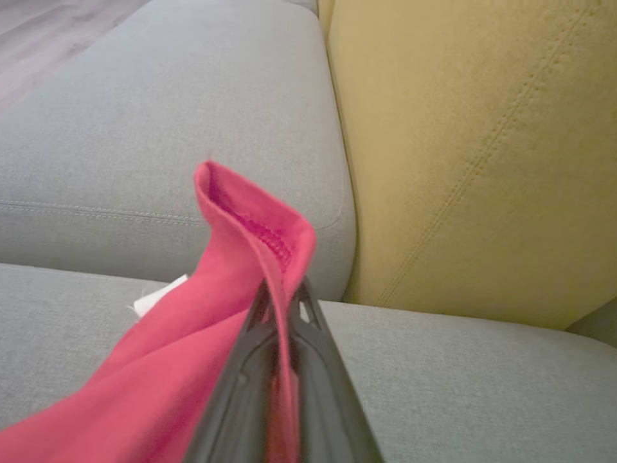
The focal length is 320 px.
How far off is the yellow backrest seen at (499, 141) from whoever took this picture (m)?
0.269 m

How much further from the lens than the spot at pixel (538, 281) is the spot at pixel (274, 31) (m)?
0.496 m

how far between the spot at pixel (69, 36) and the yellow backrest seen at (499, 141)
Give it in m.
2.125 m

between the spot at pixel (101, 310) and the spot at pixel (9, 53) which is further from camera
The spot at pixel (9, 53)

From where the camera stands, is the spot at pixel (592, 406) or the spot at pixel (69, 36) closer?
The spot at pixel (592, 406)

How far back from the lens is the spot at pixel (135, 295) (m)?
0.261 m

